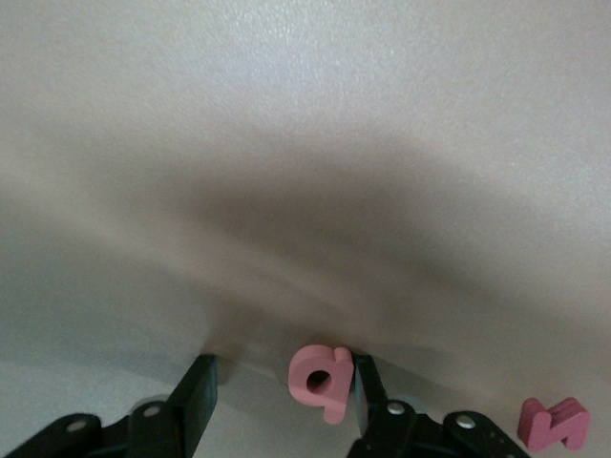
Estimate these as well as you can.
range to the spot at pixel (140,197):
5.0 in
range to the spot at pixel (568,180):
5.0 in
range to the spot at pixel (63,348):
5.8 in
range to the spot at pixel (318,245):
5.3 in
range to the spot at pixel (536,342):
5.8 in
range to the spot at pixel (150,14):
4.3 in
